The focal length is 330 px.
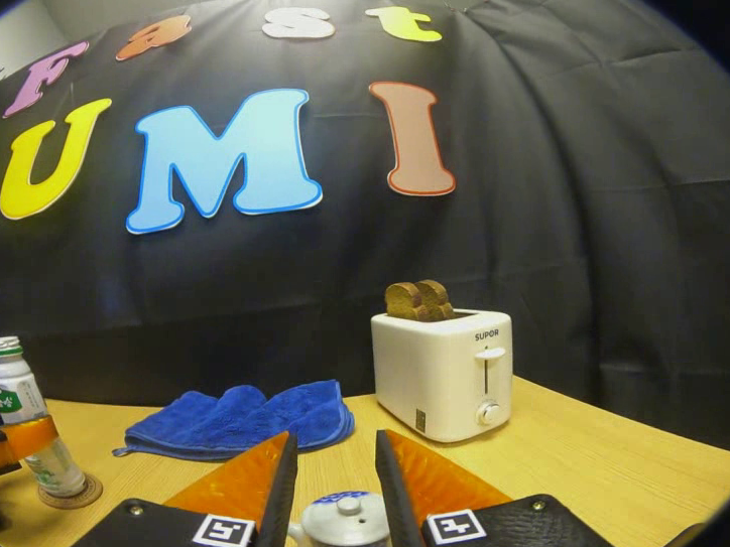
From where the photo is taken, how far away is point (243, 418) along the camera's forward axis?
0.358m

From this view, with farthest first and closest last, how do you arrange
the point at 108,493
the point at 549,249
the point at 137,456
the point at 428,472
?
the point at 549,249 → the point at 137,456 → the point at 108,493 → the point at 428,472

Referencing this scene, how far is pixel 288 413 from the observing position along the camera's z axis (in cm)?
38.4

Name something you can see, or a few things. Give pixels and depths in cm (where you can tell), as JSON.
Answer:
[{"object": "white toaster", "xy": [444, 371], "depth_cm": 32.5}, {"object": "teapot", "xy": [343, 537], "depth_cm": 11.8}, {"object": "bottle", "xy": [24, 416]}, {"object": "coaster", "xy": [91, 491], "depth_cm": 16.1}, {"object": "blue cloth", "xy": [241, 420], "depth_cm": 35.2}, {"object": "wooden table", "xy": [584, 471]}]

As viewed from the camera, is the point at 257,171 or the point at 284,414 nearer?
the point at 284,414

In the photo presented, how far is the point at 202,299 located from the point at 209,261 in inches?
2.98

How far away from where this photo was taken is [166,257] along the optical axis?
1.563 feet

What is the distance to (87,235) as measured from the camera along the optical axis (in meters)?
0.431

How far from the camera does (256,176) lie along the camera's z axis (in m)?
0.525

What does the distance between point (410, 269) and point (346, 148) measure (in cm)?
28.8

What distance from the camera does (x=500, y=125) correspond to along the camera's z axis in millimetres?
631

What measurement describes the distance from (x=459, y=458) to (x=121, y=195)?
2.323 ft

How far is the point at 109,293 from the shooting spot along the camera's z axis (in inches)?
17.48

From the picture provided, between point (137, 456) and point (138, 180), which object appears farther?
point (138, 180)

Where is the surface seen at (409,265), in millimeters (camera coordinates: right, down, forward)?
(84, -17, 591)

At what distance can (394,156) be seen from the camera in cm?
59.6

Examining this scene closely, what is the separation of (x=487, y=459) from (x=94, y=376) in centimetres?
68.7

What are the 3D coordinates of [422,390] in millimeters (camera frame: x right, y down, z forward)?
(71, 152, 347)
